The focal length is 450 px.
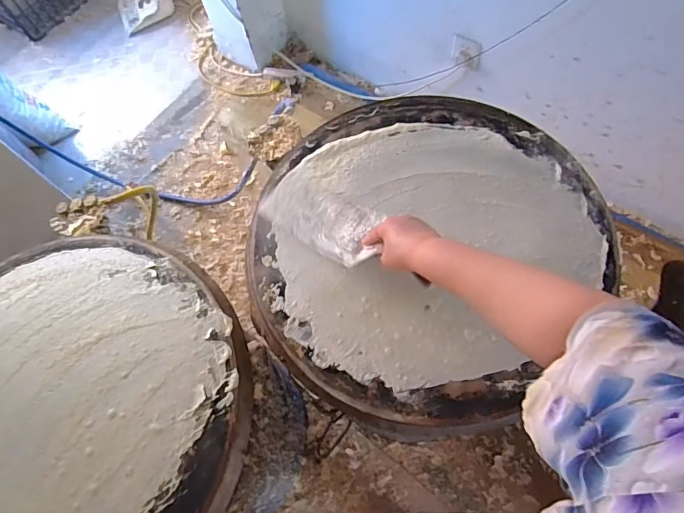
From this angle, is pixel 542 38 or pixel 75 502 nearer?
pixel 75 502

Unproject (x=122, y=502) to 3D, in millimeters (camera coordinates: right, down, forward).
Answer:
(-299, 335, 606)

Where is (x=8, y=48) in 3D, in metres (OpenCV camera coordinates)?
(-1.501, -0.936, 1.996)

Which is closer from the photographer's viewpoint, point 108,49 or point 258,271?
point 258,271

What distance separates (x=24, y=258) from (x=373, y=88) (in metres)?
1.349

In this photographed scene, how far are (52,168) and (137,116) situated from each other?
390 mm

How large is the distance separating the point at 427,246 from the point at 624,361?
9.97 inches

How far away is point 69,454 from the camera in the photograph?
630 millimetres

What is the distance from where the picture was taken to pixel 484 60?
1.335 meters

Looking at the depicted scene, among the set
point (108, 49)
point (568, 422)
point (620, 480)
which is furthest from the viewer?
point (108, 49)

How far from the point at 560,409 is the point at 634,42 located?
1060 millimetres

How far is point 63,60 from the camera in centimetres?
199.3

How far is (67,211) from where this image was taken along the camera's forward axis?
2.938 ft

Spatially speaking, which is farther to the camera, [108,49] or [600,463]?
[108,49]

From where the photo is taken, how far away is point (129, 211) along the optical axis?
5.432 ft

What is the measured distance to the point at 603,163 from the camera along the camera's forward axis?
135.3 cm

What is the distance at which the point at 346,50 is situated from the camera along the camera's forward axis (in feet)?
5.580

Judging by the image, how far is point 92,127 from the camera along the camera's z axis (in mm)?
1832

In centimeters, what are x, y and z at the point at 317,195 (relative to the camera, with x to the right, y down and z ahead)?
(-4.2, -10.4, 76.7)

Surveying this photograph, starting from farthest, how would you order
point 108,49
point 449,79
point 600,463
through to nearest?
1. point 108,49
2. point 449,79
3. point 600,463

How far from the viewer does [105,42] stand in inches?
79.90

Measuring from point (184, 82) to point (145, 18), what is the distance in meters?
0.419

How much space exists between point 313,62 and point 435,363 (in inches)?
60.73
